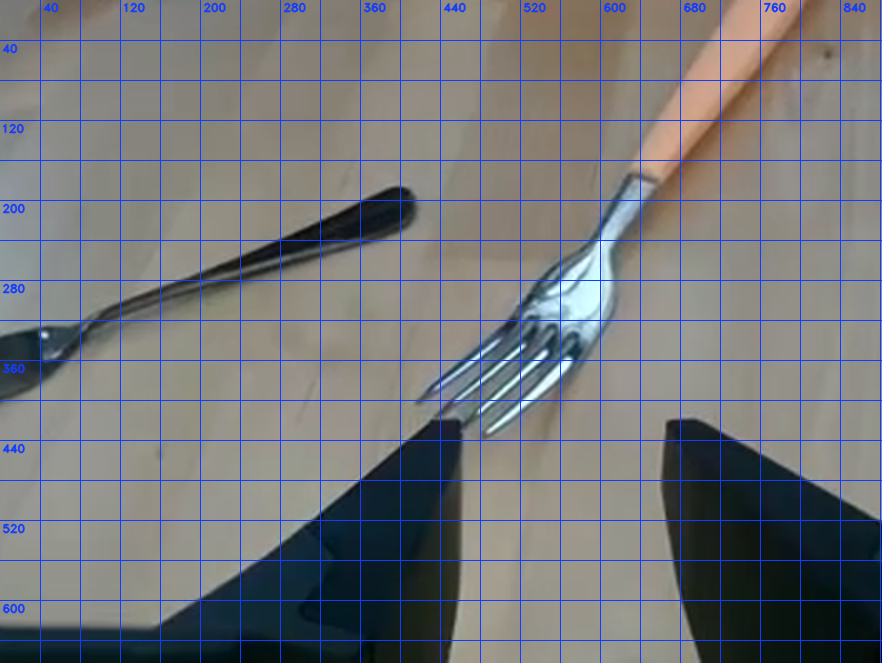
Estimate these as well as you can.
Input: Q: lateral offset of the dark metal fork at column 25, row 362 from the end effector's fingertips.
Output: left by 14.9 cm
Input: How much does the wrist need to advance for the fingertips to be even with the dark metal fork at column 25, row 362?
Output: around 14.4 cm
